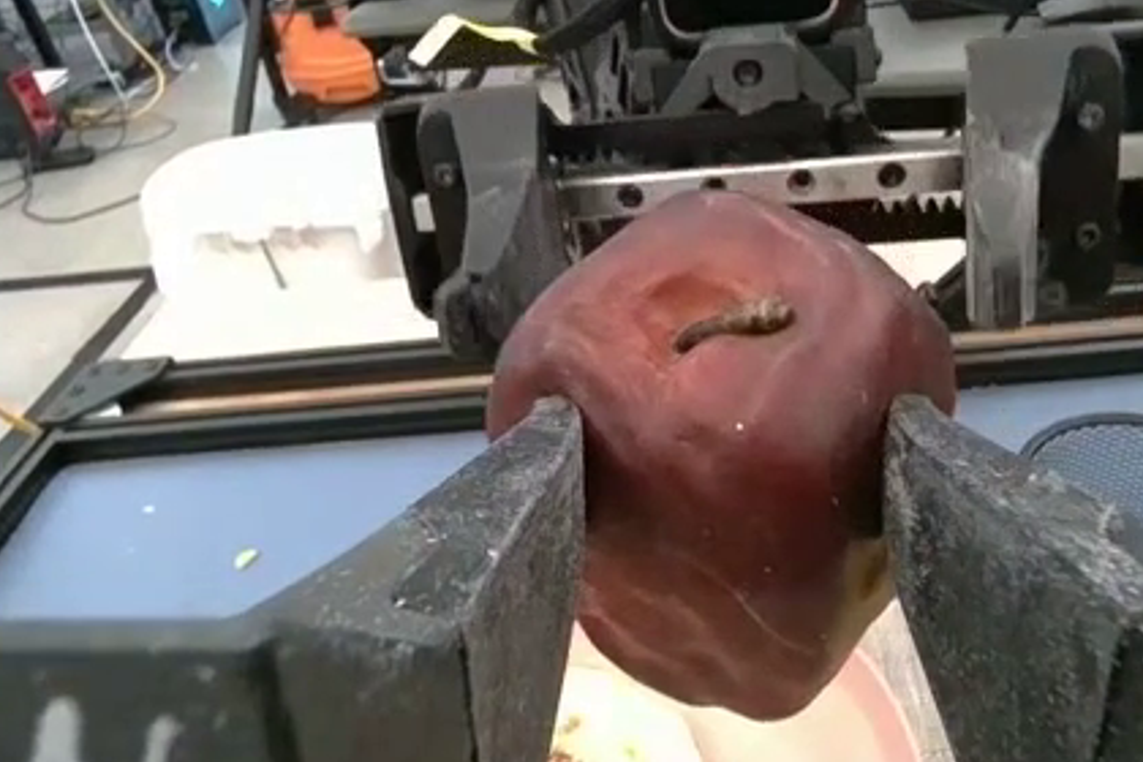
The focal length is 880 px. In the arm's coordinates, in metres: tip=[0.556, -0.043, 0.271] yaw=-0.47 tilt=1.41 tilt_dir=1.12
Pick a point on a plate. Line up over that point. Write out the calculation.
Plate: at (847, 736)
Where the gripper would land: (744, 449)
Gap right in the picture: about 0.031 m
Gap up in the picture: about 0.124 m, after correcting for the viewing angle (in raw pixels, the point is below the landing spot)
Picture right, in the arm's axes = (cos(yaw), sin(yaw)) = (cos(-0.47), sin(-0.47)) = (0.892, -0.453)
Picture up, in the arm's axes = (-sin(yaw), cos(yaw)) = (0.453, 0.892)
Move = gap right * picture right + gap up * picture up = 0.031 * (0.892, -0.453) + 0.124 * (0.453, 0.892) = (0.084, 0.097) m
Target = tip + move = (0.556, -0.043) + (0.084, 0.097) = (0.640, 0.054) m
Distance to move = sqrt(0.084^2 + 0.097^2) = 0.128 m
Lined up to begin with (within 0.02 m)? 0.128 >= 0.02, so no
